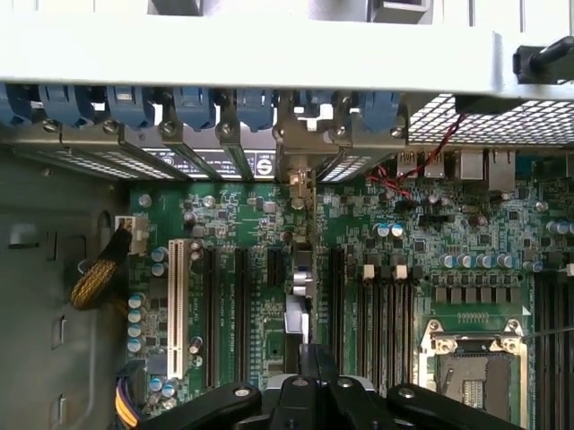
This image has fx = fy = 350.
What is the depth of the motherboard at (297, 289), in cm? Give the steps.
Actual size ≈ 27.5 cm
Edge pixels: (130, 285), (535, 295)
Size in the image = √((535 - 130)² + (295 - 285)²) = 405 px
Distance = focal length · actual size / size in the image = 350 · 27.5 / 405 = 23.8 cm
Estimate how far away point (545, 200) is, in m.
0.244
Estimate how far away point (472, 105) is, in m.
0.103
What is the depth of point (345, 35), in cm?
8.4
